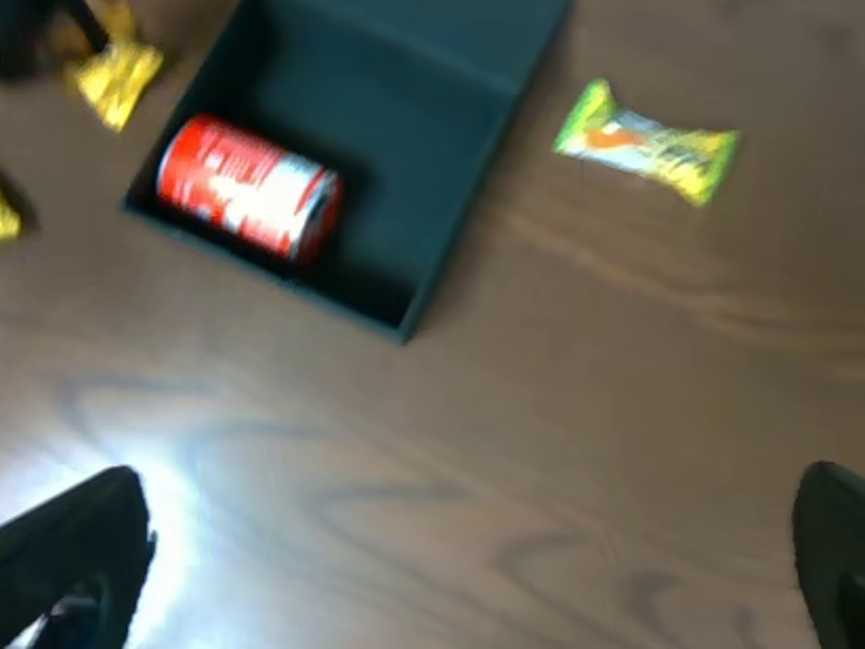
Prompt: I'm about to grab the can. How wide is it?
Response: 2.5 inches

Prompt: Report the point-to-point distance between the can at column 236, row 179 and the box at column 397, row 15.
Response: 6.1 inches

Prompt: Determine the length of the can.
Response: 4.6 inches

Prompt: Estimate depth: the can.
Response: 17.2 inches

